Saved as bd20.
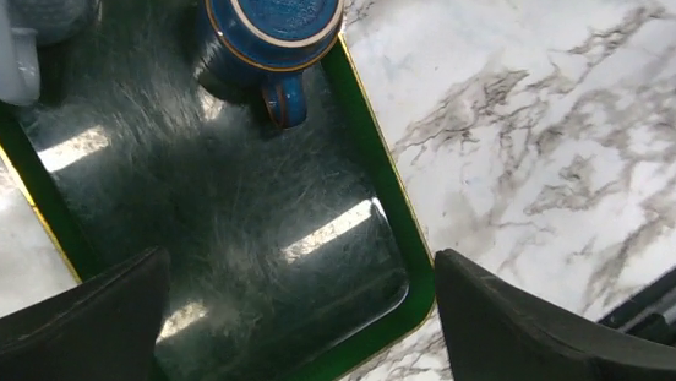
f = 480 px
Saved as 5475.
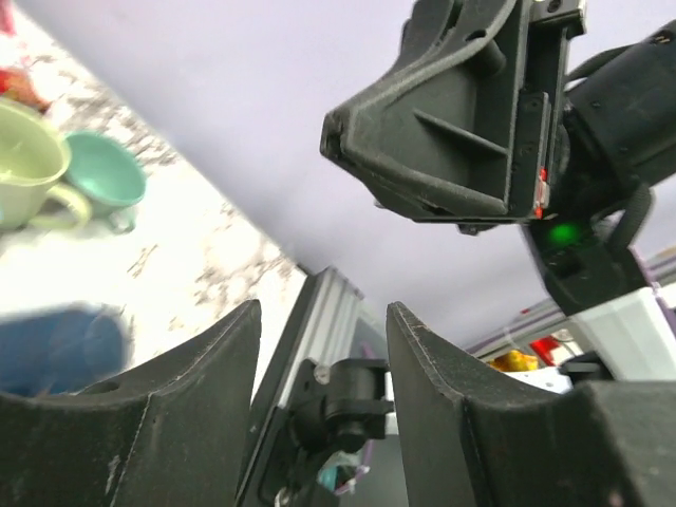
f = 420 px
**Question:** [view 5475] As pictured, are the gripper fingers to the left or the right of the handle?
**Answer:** Right

